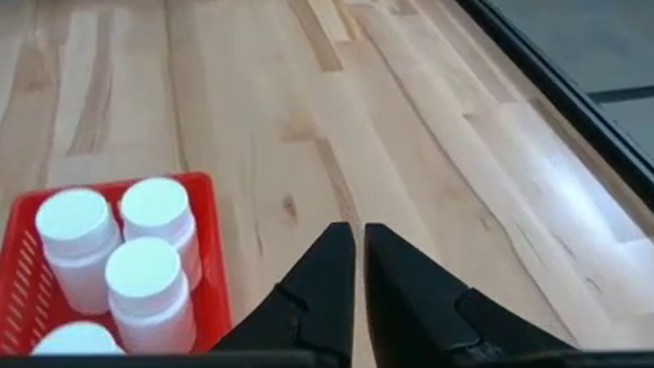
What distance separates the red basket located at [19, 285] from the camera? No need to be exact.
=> 28 cm from the camera.
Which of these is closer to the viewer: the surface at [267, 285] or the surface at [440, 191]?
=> The surface at [267, 285] is closer to the camera.
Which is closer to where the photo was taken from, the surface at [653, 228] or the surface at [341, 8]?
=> The surface at [653, 228] is closest.
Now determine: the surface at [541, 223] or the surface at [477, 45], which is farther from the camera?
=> I'd go with the surface at [477, 45].
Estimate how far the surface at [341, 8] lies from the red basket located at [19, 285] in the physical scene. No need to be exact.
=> Around 46 cm, point to point.
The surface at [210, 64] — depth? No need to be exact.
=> About 51 cm.
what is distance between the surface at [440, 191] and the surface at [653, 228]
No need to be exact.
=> Just about 16 cm.
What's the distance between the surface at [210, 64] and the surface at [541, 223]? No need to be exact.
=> They're about 33 cm apart.
